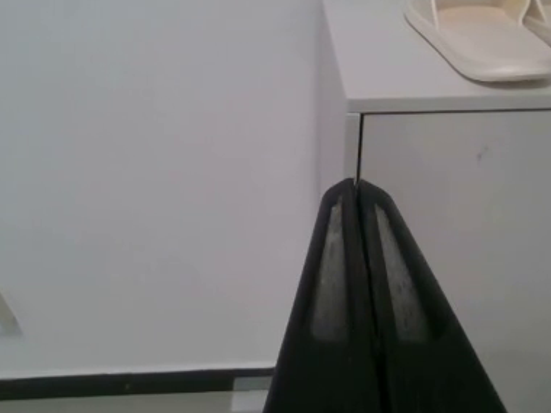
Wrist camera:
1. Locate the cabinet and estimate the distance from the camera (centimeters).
(x=509, y=239), 39.0 centimeters
